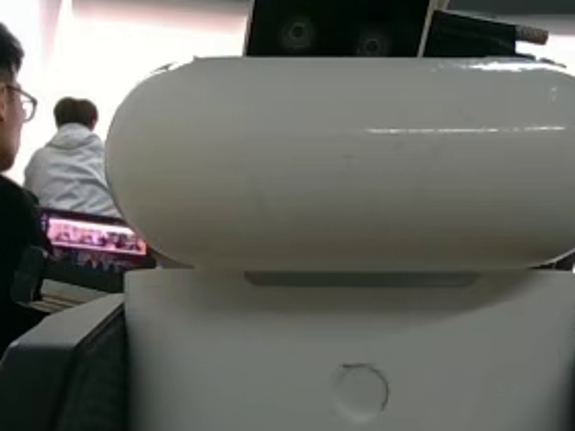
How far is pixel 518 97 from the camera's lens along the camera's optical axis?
0.265ft

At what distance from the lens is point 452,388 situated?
0.085 meters

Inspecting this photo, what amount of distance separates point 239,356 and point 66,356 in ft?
0.063

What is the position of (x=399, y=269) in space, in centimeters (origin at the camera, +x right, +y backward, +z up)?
(1.2, -8.4, -0.6)

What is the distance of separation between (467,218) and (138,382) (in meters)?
0.039

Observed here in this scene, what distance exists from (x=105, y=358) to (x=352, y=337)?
26 mm

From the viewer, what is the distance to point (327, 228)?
7.9cm

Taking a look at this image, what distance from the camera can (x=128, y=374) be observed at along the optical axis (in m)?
0.090

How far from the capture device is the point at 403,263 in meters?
0.083

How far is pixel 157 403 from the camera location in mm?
87

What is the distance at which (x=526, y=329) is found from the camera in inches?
3.43

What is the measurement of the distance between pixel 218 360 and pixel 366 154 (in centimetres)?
2.7

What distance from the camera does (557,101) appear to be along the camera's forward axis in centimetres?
8.1

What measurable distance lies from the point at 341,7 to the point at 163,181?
124 mm

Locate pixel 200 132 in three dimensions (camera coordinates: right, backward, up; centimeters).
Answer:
(-0.8, -7.8, 0.8)

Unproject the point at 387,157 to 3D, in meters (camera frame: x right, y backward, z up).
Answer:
(0.009, -0.078, 0.005)

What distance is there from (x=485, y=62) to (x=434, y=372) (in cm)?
3.3

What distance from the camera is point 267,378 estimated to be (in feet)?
0.280
